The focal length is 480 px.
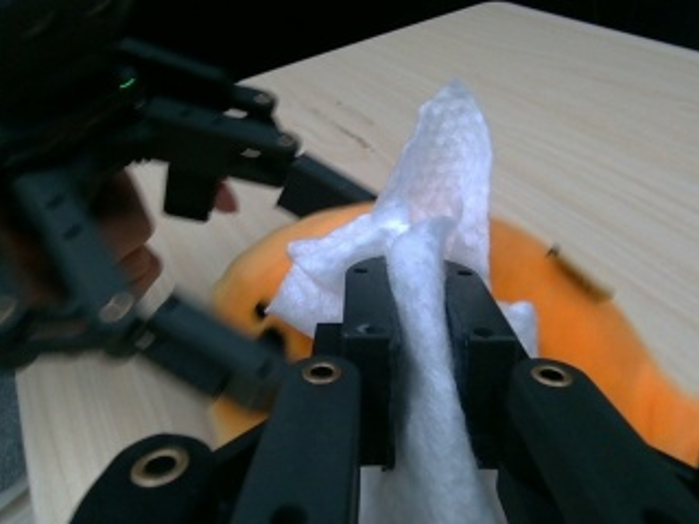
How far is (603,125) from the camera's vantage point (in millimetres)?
359

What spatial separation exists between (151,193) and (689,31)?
1545 mm

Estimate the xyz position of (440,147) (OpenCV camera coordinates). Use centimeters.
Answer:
(2.6, -3.3, 13.6)

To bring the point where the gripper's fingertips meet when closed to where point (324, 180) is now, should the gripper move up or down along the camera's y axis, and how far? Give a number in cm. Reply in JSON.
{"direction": "up", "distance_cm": 3.7}

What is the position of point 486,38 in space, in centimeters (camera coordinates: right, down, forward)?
(14.9, -24.3, 51.1)

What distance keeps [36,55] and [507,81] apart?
396 mm

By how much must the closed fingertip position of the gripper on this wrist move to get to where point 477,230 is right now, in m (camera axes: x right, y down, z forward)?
(0.023, -0.017, 0.016)

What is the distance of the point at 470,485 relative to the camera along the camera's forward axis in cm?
7.2

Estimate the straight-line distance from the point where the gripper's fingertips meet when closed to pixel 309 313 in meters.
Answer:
0.02

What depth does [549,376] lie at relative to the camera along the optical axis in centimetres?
6.8

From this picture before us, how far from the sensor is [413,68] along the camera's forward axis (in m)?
0.47

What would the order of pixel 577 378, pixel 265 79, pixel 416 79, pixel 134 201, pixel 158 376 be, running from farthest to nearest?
pixel 265 79, pixel 416 79, pixel 158 376, pixel 134 201, pixel 577 378

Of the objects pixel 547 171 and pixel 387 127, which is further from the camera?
pixel 387 127

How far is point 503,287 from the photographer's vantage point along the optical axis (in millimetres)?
135

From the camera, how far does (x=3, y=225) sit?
12.4 centimetres

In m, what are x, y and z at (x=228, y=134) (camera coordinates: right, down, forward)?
(-0.040, -0.042, 0.157)

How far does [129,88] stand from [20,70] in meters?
0.03

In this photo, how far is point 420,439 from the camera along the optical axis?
0.251 ft

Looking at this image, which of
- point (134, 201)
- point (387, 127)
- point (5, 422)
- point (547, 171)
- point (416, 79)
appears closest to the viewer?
point (134, 201)

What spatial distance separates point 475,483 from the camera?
0.237ft

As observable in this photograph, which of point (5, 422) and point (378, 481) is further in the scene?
point (5, 422)

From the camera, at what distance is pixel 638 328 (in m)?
0.22

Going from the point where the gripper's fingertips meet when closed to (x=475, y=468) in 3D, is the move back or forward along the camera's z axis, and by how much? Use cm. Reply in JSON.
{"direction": "back", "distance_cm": 3.8}

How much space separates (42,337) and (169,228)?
0.738ft

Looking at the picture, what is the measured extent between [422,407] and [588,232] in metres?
0.24

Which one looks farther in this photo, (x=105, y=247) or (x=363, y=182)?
(x=363, y=182)

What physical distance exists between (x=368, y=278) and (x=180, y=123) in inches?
3.75
